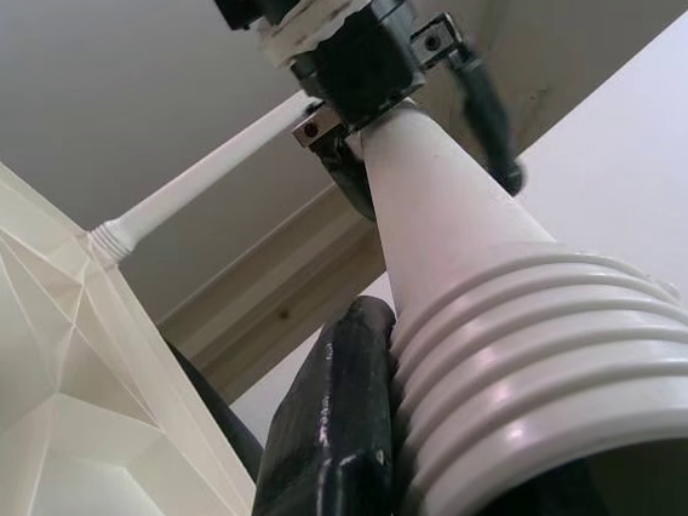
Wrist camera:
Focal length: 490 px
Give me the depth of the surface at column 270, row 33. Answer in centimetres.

17.3 cm

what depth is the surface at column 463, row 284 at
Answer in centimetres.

6.7 cm

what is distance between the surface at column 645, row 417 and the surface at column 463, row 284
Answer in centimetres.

2.6 cm

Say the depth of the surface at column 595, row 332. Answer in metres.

0.061 m

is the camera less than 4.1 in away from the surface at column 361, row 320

yes

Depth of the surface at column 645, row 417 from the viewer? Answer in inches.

2.2 in

